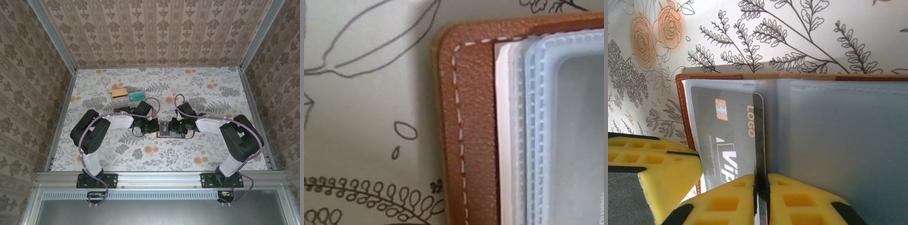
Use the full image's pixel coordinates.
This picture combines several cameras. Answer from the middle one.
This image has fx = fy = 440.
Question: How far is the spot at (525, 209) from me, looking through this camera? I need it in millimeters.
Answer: approx. 80 millimeters

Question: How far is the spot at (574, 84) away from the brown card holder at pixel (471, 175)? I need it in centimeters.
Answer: approx. 2.4 centimeters

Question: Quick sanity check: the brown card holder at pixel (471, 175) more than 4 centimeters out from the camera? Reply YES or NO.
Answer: YES

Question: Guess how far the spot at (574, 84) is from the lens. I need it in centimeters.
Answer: approx. 7.7 centimeters

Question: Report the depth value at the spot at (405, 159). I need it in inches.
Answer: approx. 2.9 inches

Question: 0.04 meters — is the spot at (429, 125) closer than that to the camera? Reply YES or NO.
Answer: NO

